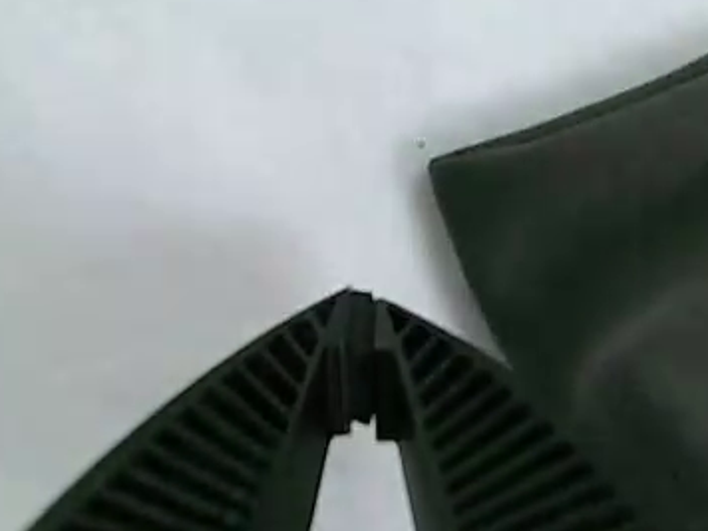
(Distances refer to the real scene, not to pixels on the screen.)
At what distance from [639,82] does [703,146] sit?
0.01 metres

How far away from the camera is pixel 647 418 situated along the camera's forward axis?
0.472ft

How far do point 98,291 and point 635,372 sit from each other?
9.0 cm

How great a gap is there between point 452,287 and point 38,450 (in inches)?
3.08

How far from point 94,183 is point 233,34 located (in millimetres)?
34

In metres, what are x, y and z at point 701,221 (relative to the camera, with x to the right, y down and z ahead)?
(0.055, -0.007, 0.138)

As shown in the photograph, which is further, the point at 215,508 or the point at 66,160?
the point at 66,160

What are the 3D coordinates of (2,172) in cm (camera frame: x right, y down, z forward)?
(-5.8, -1.6, 15.3)

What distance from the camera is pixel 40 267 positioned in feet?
0.52

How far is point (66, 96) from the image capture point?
14.9 centimetres

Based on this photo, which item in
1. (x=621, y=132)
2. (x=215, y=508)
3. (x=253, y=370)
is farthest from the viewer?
(x=621, y=132)

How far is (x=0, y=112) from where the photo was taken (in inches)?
5.94

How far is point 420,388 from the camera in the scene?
10.8 cm

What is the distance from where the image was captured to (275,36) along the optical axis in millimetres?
143

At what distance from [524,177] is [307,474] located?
0.197 ft

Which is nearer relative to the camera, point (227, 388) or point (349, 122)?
point (227, 388)

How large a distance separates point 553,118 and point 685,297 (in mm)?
35

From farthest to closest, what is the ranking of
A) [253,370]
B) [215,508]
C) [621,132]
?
1. [621,132]
2. [253,370]
3. [215,508]

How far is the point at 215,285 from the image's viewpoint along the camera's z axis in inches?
6.10

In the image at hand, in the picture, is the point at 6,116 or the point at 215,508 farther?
the point at 6,116

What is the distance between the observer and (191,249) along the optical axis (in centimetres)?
15.4

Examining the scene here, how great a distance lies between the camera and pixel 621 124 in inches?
5.41

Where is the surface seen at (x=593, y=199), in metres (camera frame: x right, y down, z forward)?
(0.038, -0.010, 0.140)
